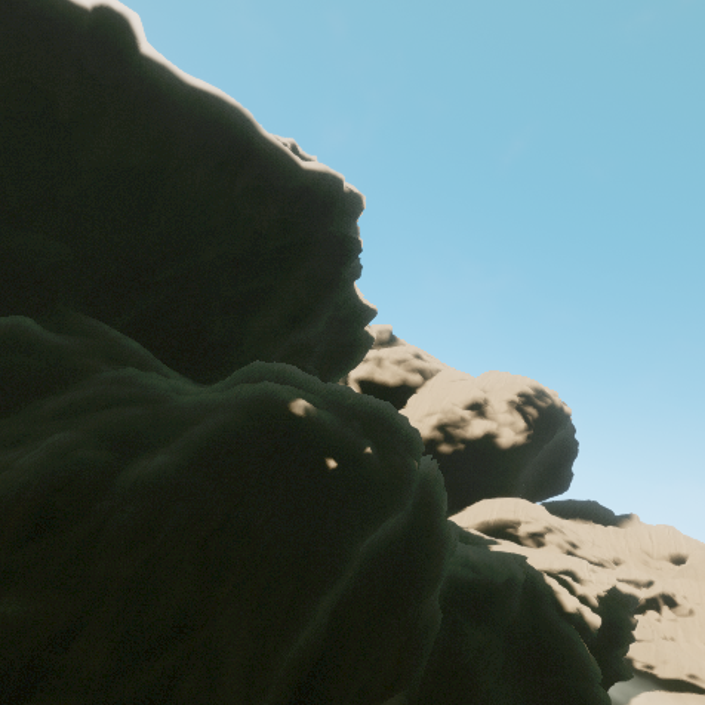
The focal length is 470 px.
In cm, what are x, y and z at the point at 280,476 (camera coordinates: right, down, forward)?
(-197, 347, 1307)

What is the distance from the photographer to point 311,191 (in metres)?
36.6

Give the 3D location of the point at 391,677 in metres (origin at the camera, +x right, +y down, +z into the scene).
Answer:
(1.40, 11.46, 15.86)

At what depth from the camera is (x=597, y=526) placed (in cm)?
7176

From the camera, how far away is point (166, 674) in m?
9.09

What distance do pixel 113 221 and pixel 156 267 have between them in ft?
10.7

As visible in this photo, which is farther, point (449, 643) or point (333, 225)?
point (333, 225)

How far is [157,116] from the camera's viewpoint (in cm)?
2971

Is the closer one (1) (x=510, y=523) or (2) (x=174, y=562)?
(2) (x=174, y=562)

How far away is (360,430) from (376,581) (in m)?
5.81

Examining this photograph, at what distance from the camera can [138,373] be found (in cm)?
1931

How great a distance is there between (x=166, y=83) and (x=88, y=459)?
82.9 feet

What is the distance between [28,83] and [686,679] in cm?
6804

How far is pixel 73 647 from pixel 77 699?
1.06 meters

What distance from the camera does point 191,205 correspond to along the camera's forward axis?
2930 cm

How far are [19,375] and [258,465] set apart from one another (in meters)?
10.6

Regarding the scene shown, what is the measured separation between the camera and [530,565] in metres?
28.8

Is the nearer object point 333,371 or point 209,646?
point 209,646

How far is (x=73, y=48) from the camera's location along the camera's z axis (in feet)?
90.7

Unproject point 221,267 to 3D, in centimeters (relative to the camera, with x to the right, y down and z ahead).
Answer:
(-771, -496, 2906)

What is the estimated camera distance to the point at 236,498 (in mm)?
12492

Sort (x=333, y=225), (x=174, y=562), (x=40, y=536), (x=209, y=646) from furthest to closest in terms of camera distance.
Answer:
1. (x=333, y=225)
2. (x=40, y=536)
3. (x=174, y=562)
4. (x=209, y=646)

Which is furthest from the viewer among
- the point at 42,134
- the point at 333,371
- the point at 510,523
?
the point at 510,523
